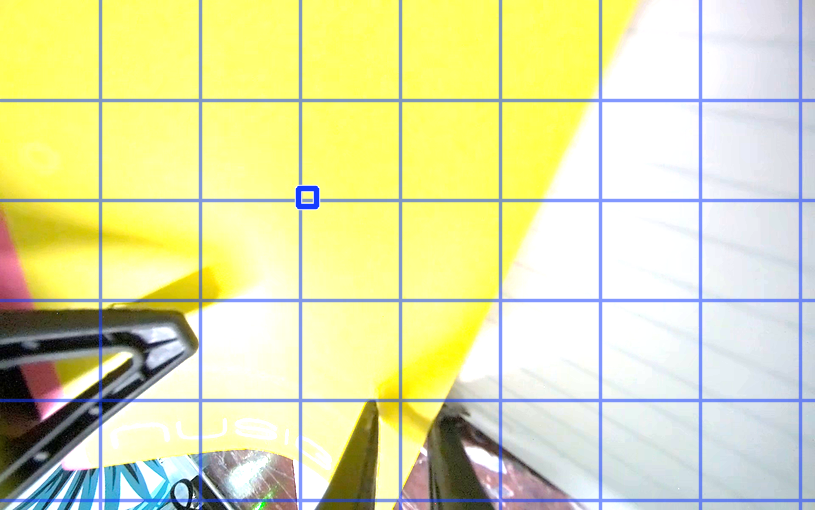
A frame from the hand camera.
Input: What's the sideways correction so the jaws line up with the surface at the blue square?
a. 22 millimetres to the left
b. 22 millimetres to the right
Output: a. 22 millimetres to the left
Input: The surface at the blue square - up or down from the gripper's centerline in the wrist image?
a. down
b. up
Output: b. up
